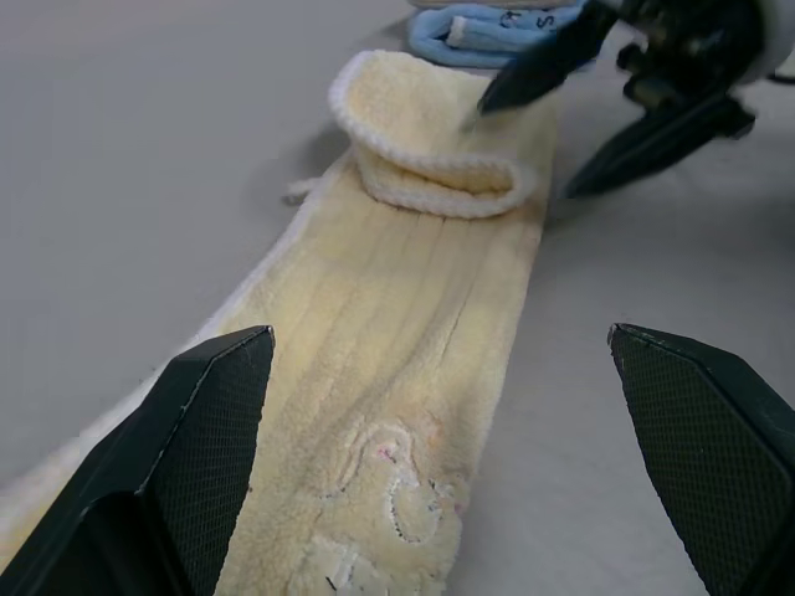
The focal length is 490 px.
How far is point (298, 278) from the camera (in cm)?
20.1
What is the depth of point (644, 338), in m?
0.09
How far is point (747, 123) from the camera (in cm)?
19.8
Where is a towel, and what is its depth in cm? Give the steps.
Pixel: (410, 361)
Endpoints: (228, 300), (503, 377)
Span in the image = sqrt((503 - 228)^2 + (377 - 300)^2) = 286 px
True span ≈ 10.9 cm
Depth = focal length * true span / span in the image = 490 * 10.9 / 286 = 18.7 cm
